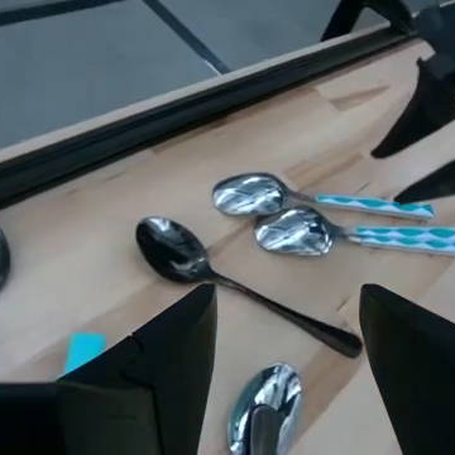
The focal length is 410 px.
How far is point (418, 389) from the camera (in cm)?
7.6
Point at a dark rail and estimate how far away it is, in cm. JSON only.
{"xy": [96, 139], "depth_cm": 28.7}
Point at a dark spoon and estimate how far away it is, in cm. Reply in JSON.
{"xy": [191, 258], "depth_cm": 26.4}
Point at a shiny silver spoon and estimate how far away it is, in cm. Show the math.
Position in the image: (267, 403)
Opposite edges: (233, 408), (300, 408)
Size in the image = 300 - 233 = 67 px
Physical size ~ 3.9 cm
Distance = focal length * physical size / size in the image = 410 * 3.9 / 67 = 23.9 cm
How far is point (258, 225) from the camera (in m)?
0.311
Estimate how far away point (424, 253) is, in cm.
35.0
